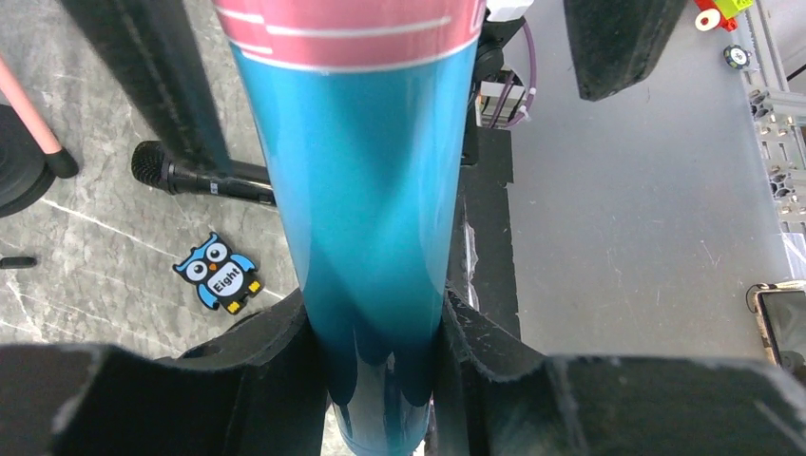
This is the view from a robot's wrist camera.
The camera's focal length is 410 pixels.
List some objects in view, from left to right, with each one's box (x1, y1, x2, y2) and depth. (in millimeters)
blue owl figure: [173, 232, 262, 315], 370 mm
black round object: [472, 41, 504, 82], 360 mm
small black wheel: [723, 45, 750, 69], 592 mm

